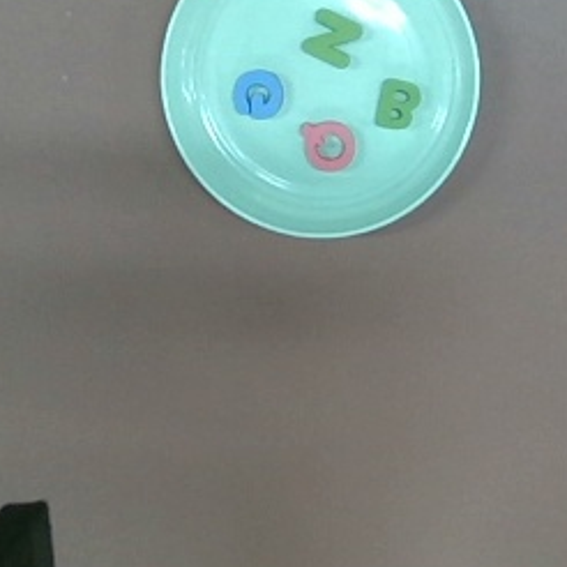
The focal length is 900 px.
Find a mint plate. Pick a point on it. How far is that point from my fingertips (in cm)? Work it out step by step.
Where the fingertips would meet: pixel (315, 515), depth ≈ 16.4 cm
Mint plate: pixel (238, 169), depth ≈ 58.2 cm
Ahead = object depth − fingertip depth = 58.2 − 16.4 = 41.8 cm
Right of the fingertips ≈ -7.8 cm
Down from the fingertips ≈ -7.3 cm
Straight-line distance = √(ahead² + right² + down²) = √(41.8² + (-7.8)² + (-7.3)²) = 43.1 cm
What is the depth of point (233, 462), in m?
0.631
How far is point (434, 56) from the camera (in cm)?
56.8
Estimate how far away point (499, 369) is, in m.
0.608
